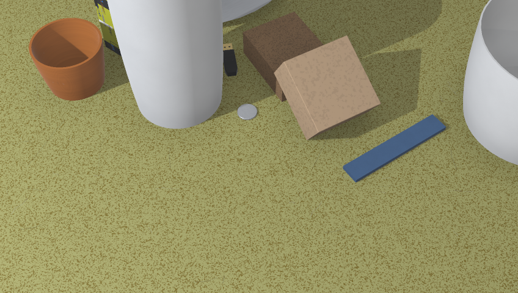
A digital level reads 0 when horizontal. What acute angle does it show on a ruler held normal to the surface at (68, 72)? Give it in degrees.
~4°
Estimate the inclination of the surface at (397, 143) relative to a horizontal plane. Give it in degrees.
~0°
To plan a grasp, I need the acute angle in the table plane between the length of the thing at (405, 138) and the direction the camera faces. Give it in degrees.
~57°
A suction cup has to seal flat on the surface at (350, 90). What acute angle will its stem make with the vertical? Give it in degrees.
~29°
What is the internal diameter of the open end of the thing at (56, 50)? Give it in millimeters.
~70 millimeters
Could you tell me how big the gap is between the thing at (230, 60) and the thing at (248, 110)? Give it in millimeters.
~43 millimeters
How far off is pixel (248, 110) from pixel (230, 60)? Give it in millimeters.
~70 millimeters
